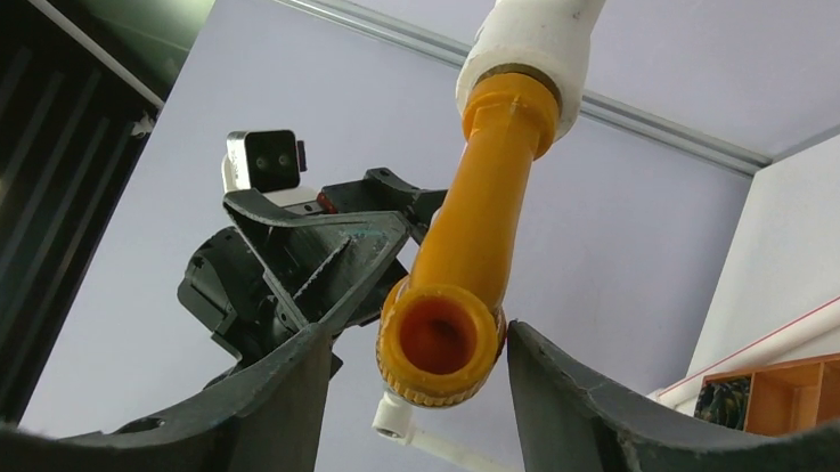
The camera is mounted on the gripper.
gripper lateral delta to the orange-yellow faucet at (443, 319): right by 0.006 m
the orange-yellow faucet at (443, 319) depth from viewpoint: 0.096 m
